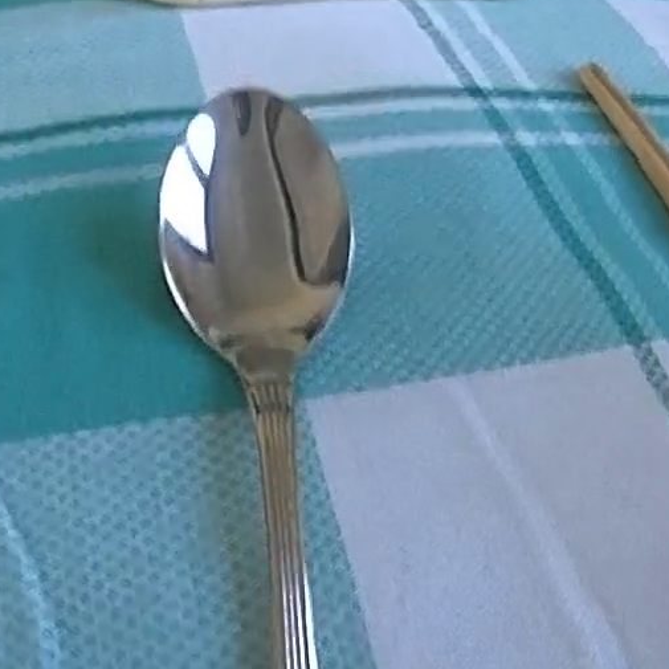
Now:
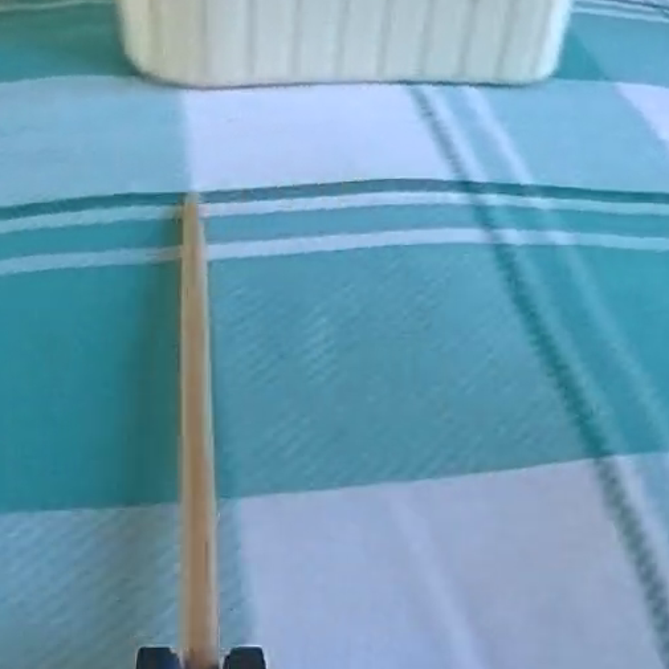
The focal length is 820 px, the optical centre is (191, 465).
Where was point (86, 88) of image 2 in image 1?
[84, 11]
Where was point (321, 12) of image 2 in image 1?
out of view
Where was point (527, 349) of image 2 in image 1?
[557, 243]
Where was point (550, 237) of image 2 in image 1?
[561, 138]
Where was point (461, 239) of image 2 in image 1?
[478, 142]
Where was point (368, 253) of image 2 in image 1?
[392, 158]
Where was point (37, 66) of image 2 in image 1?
out of view
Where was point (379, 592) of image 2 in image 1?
[456, 480]
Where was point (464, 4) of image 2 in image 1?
out of view
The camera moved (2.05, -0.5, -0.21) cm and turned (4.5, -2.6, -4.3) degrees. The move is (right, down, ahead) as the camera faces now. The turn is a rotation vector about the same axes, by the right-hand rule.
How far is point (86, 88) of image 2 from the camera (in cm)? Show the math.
Same point in image 1: (84, 11)
Lens distortion: too large to triangulate
Estimated depth ~ 24.9 cm
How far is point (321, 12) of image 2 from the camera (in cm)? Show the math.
Same point in image 1: out of view, so can't triangulate
Estimated depth ~ 22.7 cm
